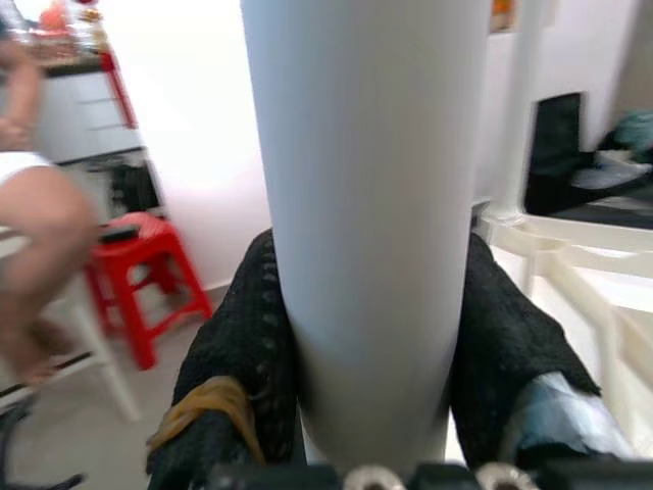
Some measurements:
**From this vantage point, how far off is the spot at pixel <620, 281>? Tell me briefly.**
Depth: 0.438 m.

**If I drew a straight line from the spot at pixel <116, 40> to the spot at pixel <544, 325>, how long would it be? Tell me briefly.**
Close to 1.132 m.

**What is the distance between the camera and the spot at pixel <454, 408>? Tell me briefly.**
It's roughly 0.071 m from the lens.

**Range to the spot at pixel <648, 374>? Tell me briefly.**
Depth: 0.339 m.

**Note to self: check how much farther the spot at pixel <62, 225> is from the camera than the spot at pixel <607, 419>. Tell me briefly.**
0.806 m farther.

